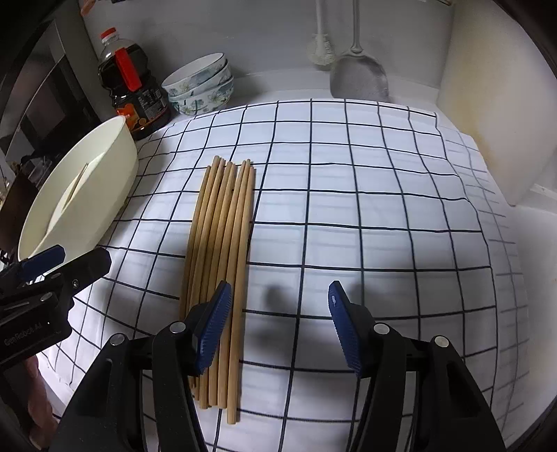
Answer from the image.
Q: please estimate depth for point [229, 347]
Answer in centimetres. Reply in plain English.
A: The range from the camera to point [229, 347] is 13.6 centimetres.
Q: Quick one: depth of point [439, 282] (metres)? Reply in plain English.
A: Seen from the camera, point [439, 282] lies at a depth of 0.139 metres.
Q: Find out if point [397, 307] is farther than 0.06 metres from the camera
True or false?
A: true
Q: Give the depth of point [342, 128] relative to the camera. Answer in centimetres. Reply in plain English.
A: In this image, the depth of point [342, 128] is roughly 23.9 centimetres.
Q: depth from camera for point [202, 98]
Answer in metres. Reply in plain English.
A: From the lens, point [202, 98] is about 0.261 metres away.
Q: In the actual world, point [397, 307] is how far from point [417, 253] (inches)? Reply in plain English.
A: The distance separating point [397, 307] and point [417, 253] is roughly 2.0 inches.
